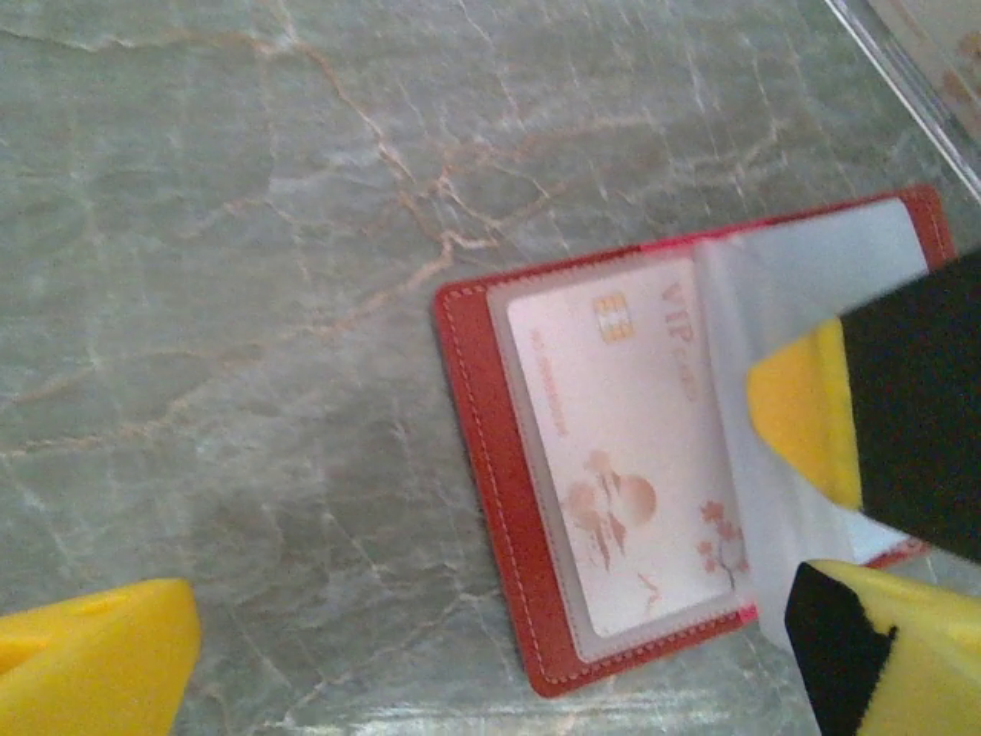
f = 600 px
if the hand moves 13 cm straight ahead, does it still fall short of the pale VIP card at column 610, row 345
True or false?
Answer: False
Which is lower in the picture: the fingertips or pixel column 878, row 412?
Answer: The fingertips
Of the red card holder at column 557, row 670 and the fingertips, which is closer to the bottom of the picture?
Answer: The red card holder at column 557, row 670
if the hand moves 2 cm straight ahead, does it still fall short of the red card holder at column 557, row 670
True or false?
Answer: True
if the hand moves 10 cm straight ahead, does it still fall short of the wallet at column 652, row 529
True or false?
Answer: False
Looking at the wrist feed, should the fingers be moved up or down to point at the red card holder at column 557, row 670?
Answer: down
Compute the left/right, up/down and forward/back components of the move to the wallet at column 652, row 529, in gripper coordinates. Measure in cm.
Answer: right 4.3; down 3.5; forward 5.6
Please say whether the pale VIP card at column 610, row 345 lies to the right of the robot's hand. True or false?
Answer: True
